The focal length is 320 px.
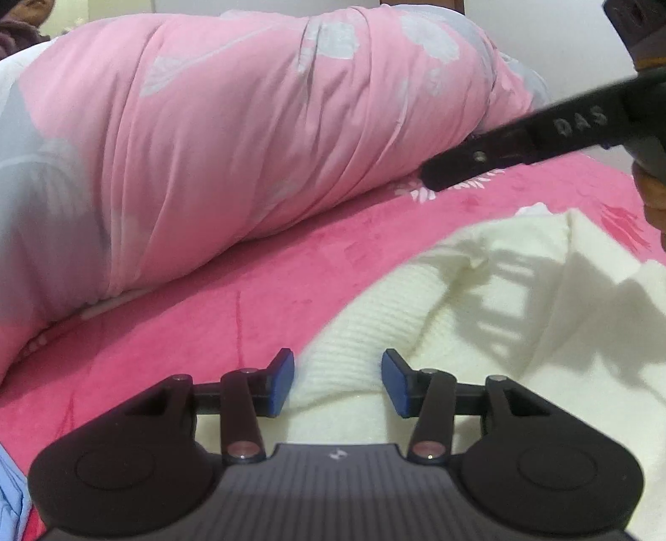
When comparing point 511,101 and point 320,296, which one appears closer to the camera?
point 320,296

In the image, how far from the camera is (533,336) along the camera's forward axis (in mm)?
158

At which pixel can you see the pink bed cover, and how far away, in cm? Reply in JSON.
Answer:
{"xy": [233, 300], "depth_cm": 22.2}

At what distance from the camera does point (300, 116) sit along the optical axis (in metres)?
0.215

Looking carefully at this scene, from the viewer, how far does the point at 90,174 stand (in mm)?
143

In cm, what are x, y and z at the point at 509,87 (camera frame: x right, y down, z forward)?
(35.6, -38.0, 48.8)

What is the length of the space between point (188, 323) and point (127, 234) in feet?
0.252

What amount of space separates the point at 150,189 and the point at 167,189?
0.011m

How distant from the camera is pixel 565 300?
0.545 feet

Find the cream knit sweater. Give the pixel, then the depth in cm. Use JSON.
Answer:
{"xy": [481, 317], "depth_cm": 17.0}

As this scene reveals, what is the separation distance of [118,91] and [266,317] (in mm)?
187

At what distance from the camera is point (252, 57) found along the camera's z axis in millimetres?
184

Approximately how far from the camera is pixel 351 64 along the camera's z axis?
0.242m

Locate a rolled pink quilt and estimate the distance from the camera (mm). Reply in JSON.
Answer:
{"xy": [250, 136], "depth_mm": 194}

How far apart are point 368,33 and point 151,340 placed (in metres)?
0.360

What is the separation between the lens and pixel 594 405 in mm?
114

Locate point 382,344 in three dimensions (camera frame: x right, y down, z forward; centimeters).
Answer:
(2.3, 3.5, 14.4)

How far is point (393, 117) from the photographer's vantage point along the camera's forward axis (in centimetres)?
26.8

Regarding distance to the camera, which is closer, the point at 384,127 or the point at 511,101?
the point at 384,127

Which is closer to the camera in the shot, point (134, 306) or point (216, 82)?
point (216, 82)
